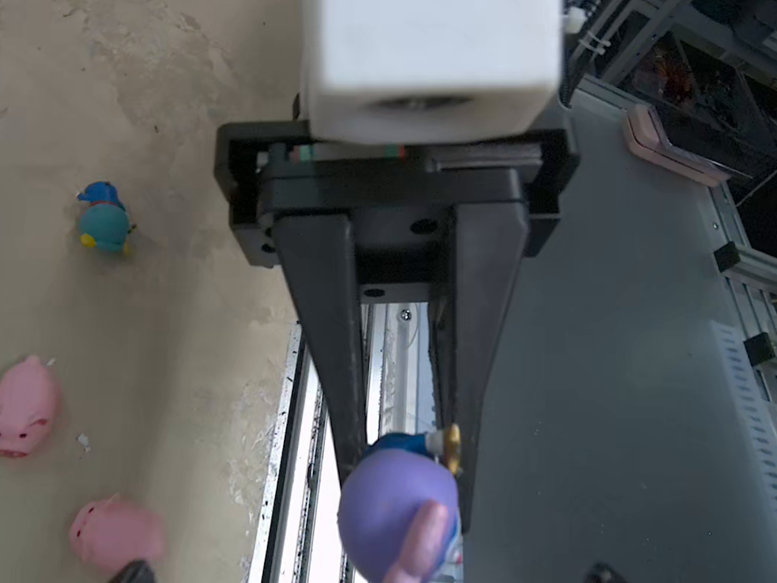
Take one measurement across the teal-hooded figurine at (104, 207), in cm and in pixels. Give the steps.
Actual span ≈ 4.9 cm
Edges: (104, 181), (106, 251)
Apparent span = √((106 − 104)² + (251 − 181)²) = 70 px
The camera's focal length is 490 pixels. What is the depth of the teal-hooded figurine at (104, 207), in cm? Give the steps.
Distance = focal length × actual span / apparent span = 490 × 4.9 / 70 = 34.3 cm
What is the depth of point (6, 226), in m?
0.330
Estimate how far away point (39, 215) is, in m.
0.341
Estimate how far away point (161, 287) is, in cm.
35.1
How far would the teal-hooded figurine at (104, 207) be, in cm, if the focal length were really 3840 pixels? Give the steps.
Distance = focal length × actual span / apparent span = 3840 × 4.9 / 70 = 268.8 cm
